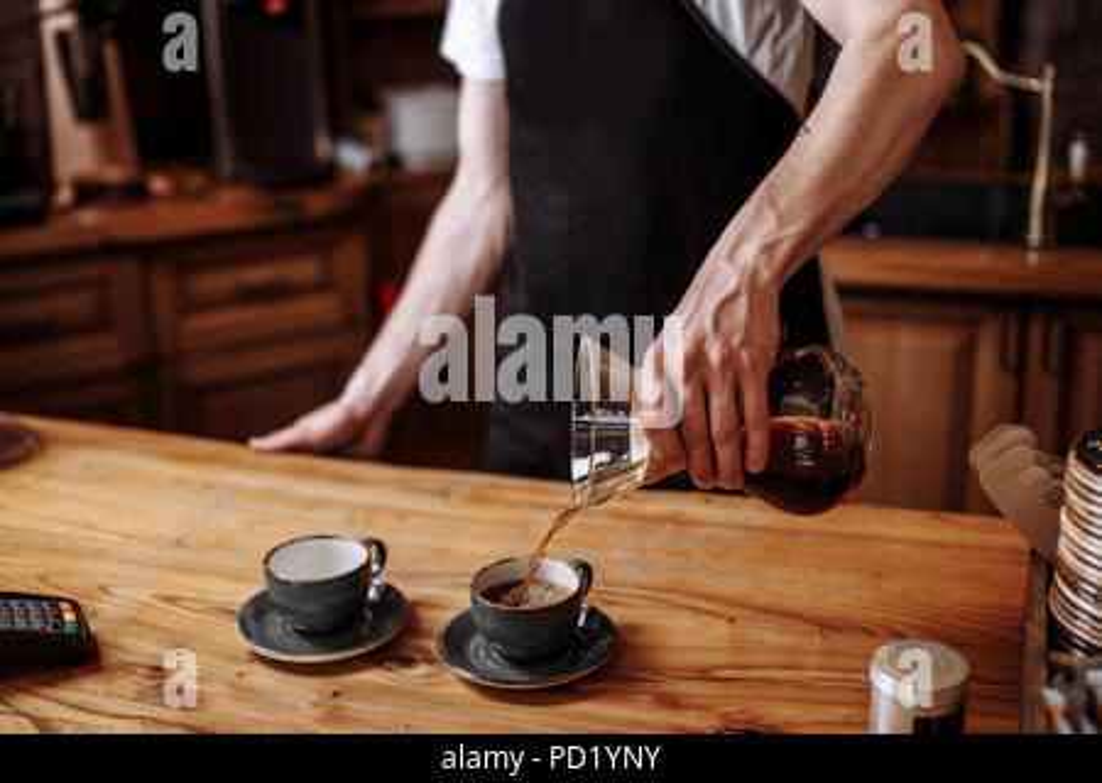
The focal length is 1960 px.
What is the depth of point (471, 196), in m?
2.164
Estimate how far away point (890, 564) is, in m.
1.657
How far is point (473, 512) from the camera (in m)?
1.788
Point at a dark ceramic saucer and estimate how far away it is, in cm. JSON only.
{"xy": [527, 676], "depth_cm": 145.9}
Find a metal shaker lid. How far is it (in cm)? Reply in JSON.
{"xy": [919, 674], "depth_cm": 130.8}
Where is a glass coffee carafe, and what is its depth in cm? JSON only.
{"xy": [794, 431], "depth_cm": 151.2}
